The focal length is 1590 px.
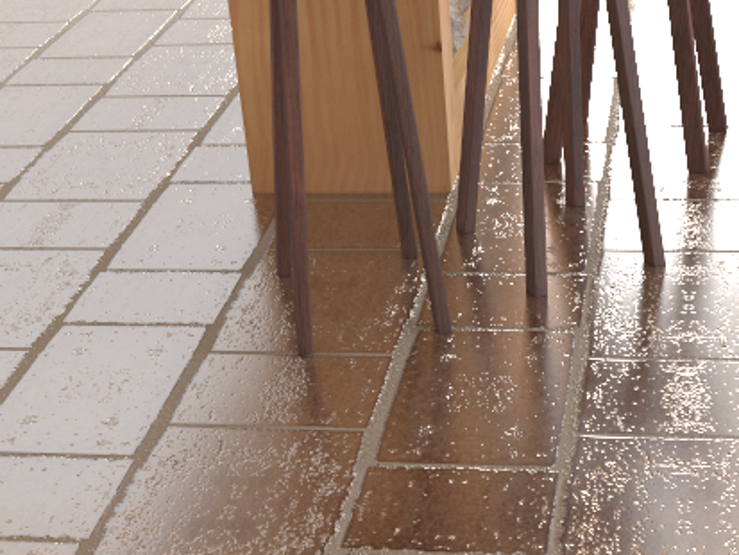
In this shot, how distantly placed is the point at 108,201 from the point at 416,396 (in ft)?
4.60

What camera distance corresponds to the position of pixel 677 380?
3169 mm

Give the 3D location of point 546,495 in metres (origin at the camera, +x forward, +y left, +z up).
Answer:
(2.85, -0.32, -0.39)

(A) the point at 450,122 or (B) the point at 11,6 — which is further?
(B) the point at 11,6

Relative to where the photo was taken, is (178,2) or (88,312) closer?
(88,312)

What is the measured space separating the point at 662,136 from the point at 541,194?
100 centimetres

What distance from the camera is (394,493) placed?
9.50 ft

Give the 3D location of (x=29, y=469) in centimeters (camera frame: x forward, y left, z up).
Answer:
(308, 65, -37)

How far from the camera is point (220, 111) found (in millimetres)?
4840

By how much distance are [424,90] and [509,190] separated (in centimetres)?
34

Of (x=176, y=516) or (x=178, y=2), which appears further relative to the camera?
(x=178, y=2)

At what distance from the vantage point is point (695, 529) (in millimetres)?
2714

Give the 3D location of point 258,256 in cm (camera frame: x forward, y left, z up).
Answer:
(387, 27, 5)

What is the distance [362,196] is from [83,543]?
156 centimetres

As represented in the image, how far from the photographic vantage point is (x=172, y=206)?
4198 millimetres

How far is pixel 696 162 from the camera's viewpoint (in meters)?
4.10

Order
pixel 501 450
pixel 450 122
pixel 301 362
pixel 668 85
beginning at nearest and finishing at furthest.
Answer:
1. pixel 501 450
2. pixel 301 362
3. pixel 450 122
4. pixel 668 85

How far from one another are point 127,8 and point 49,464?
319cm

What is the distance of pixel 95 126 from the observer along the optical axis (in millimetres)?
4815

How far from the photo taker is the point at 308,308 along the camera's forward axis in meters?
3.37

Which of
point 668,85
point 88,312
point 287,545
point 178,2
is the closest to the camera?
point 287,545

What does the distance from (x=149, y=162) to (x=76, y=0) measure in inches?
71.9

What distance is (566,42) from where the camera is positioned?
3.73 meters
